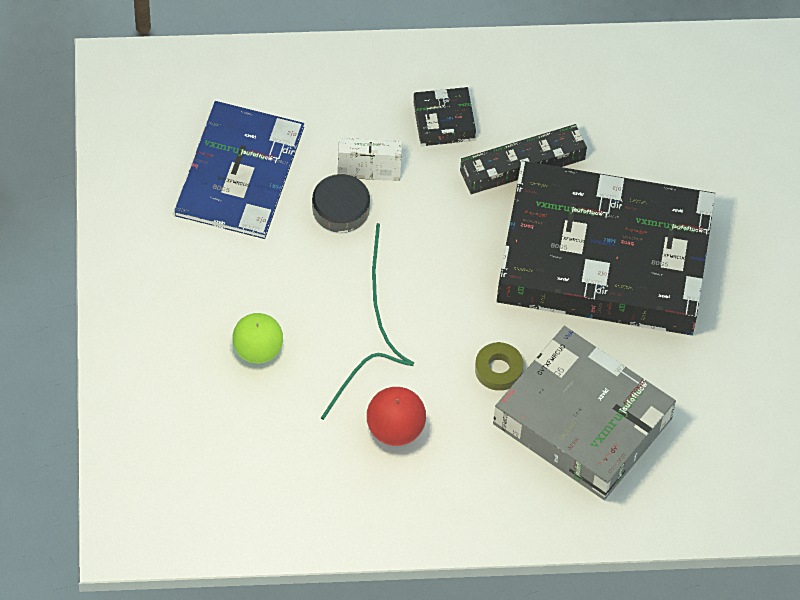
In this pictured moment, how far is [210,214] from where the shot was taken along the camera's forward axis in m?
4.689

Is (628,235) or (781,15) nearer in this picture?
(628,235)

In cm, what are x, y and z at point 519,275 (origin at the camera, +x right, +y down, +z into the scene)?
(17.2, -3.5, 460.1)

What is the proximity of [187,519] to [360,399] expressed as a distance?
308mm

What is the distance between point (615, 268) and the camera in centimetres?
461.2

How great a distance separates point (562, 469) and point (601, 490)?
0.068 metres

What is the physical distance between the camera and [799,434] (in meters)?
4.551

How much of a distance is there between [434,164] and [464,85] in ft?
0.491

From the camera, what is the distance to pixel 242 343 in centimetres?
453.4

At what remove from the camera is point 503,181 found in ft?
15.538

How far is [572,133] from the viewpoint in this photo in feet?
15.587

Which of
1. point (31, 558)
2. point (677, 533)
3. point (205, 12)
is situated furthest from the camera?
point (205, 12)

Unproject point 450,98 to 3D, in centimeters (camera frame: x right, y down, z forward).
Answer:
(7.5, -30.1, 478.2)

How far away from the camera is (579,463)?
175.33 inches

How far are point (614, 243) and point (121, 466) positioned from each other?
782mm

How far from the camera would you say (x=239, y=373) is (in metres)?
4.571

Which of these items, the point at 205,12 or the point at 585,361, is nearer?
the point at 585,361
